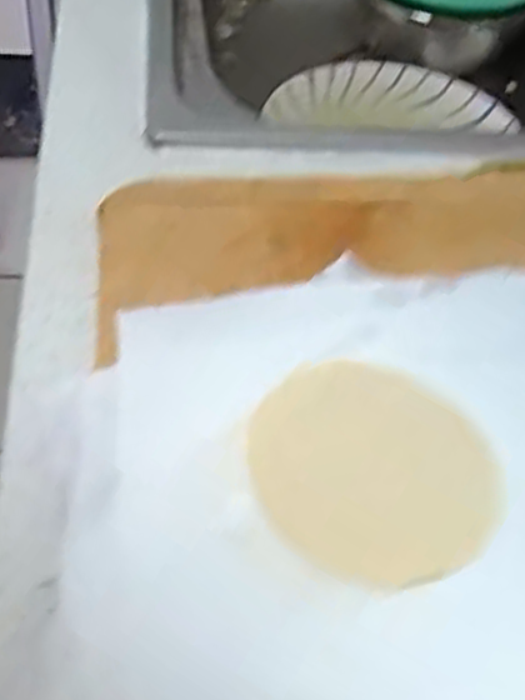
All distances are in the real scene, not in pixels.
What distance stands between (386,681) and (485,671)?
2.9 centimetres

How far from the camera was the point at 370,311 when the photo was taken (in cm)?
35.5

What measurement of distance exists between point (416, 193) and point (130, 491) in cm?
19.1

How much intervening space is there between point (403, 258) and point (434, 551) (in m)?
0.130

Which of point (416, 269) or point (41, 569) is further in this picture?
point (416, 269)

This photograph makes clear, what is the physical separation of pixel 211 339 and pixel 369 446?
0.070m

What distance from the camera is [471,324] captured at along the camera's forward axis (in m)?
0.350

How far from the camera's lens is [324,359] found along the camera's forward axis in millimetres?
336

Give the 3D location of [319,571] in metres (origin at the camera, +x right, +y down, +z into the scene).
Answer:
(0.018, 0.068, 0.292)

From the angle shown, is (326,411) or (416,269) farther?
(416,269)

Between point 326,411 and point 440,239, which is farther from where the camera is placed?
point 440,239

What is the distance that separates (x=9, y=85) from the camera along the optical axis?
1553mm

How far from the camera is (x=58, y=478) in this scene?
31.8 cm

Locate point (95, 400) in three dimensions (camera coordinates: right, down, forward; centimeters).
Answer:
(-5.8, 1.7, 32.5)

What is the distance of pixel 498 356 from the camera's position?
343mm

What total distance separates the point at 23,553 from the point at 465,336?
174 mm

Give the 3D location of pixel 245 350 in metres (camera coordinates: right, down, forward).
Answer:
(-0.006, 0.000, 0.337)

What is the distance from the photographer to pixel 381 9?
792 millimetres

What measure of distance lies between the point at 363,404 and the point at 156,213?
126mm

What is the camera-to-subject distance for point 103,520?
302 mm

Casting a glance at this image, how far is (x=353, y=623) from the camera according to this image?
282 mm
